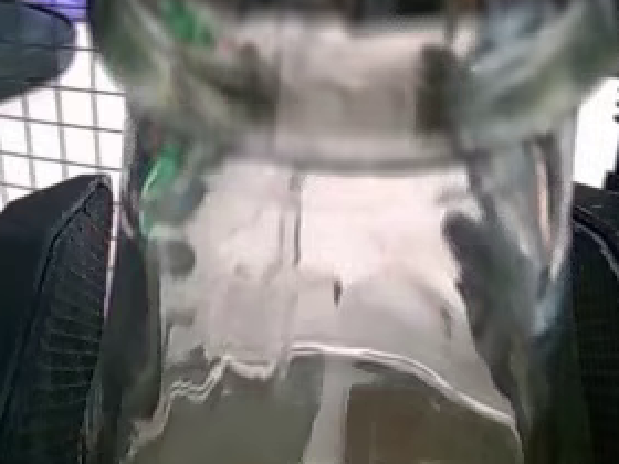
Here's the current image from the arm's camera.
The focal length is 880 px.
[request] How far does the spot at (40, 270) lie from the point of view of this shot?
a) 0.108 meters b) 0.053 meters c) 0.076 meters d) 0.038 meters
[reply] c
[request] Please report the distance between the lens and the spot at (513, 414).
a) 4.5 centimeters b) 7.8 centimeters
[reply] b
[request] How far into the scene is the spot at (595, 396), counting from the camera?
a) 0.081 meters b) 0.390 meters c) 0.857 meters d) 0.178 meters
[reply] a
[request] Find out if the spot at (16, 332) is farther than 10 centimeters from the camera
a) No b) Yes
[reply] a
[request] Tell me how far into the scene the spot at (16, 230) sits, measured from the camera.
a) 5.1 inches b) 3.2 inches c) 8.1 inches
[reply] b
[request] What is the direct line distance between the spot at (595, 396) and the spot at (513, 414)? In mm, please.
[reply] 8 millimeters.
